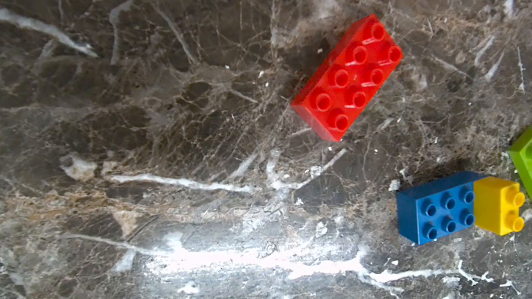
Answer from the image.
After a horizontal flip of this frame, like a selfie preview, where would the yellow brick near [499, 196] appear: left or right?
left

Which way should the camera pan to bring the yellow brick near [499, 196] to the middle of the frame: right or left?
right

